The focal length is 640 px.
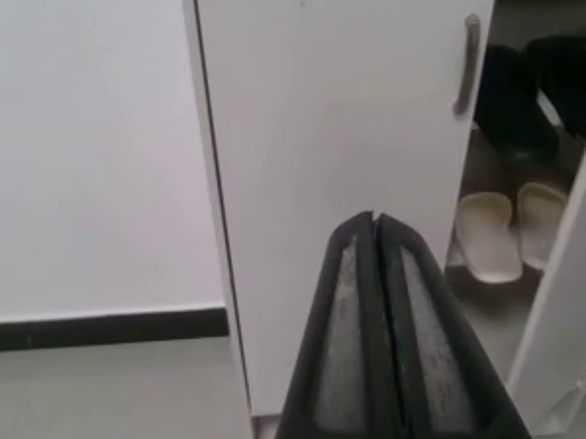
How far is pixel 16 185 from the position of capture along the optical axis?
0.933m

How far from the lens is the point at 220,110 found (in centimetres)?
55.9

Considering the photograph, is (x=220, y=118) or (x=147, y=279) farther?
(x=147, y=279)

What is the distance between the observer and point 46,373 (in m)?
1.103

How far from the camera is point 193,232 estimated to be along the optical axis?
1013mm

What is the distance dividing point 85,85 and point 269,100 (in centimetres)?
38.0

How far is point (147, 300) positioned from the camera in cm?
109.8

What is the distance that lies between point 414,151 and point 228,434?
61.0cm

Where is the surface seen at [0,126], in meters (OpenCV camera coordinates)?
(-0.382, -0.121, 0.874)

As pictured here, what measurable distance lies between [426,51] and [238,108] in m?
0.165

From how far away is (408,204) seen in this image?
0.650 meters

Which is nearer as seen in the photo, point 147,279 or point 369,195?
point 369,195

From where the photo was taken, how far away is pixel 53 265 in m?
1.032

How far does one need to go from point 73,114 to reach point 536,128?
57.7 cm

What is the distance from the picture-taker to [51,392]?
1076mm

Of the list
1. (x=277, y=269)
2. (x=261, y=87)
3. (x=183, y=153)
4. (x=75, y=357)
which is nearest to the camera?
(x=261, y=87)

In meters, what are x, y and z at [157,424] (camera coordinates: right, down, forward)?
(-0.217, 0.329, 1.027)

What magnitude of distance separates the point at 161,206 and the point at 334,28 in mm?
522

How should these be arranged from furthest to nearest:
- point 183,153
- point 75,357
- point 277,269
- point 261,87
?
point 75,357 > point 183,153 > point 277,269 > point 261,87

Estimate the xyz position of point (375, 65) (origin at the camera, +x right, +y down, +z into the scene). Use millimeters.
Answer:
(69, -129, 549)

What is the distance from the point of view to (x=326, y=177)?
619mm

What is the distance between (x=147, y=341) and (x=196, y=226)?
275mm

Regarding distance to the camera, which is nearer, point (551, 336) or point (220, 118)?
point (220, 118)
